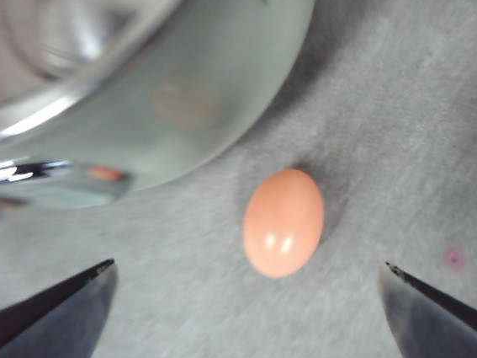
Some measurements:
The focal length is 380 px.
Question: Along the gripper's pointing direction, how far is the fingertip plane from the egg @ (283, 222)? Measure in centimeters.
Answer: Roughly 6.2cm

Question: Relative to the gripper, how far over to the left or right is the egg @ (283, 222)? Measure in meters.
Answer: Right 0.015m

